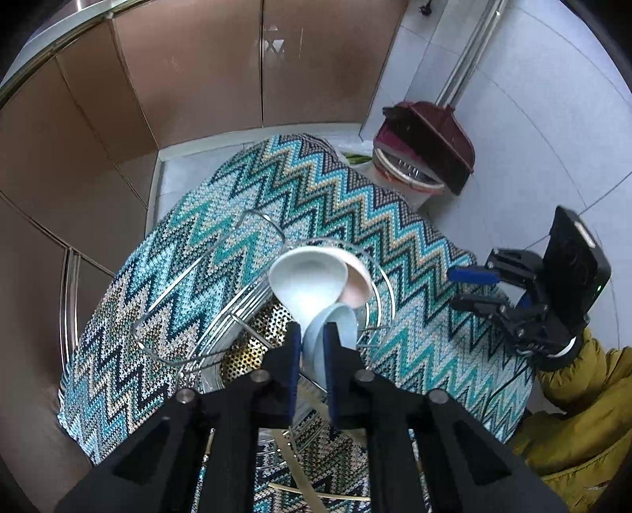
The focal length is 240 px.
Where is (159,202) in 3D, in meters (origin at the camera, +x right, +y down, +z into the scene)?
(-0.596, -0.245, 0.782)

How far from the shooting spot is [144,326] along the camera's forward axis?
0.220 meters

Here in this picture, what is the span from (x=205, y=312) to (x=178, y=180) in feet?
2.718

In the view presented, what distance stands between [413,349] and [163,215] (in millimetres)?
900

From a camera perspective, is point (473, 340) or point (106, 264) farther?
point (106, 264)

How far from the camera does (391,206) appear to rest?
31.2cm

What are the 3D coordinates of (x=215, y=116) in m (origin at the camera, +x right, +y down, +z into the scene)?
(-0.363, -0.559, 0.727)

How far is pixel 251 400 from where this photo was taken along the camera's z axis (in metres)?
0.067

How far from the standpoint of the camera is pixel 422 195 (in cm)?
63.8

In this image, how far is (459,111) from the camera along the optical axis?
552 mm

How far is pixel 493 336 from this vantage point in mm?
269

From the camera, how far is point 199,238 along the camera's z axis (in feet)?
0.858

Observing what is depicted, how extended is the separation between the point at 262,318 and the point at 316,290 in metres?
0.131

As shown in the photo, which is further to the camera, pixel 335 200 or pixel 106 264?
pixel 106 264

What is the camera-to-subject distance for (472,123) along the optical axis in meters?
0.528

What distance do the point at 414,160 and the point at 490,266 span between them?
0.532 metres

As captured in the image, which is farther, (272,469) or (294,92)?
(294,92)

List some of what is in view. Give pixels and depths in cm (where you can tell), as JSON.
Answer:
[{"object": "wire utensil holder", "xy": [273, 319]}, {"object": "yellow sleeve", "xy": [585, 414]}, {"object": "light blue spoon", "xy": [340, 319]}, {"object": "pink spoon", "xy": [357, 288], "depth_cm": 13.7}, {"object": "white spoon", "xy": [308, 276], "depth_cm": 13.2}]
